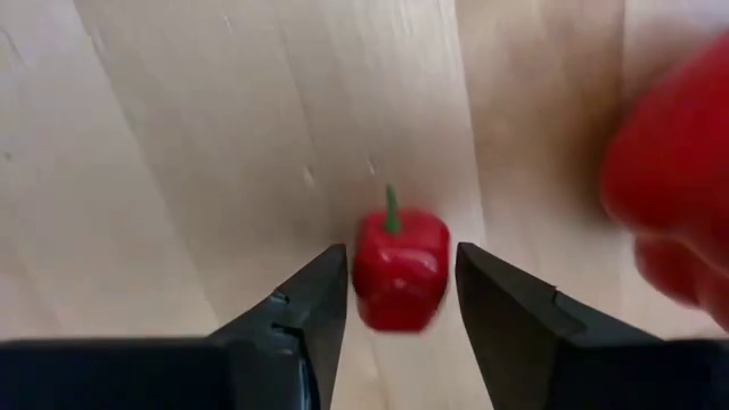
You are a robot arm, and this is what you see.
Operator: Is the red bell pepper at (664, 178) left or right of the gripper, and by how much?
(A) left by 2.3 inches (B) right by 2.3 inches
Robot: B
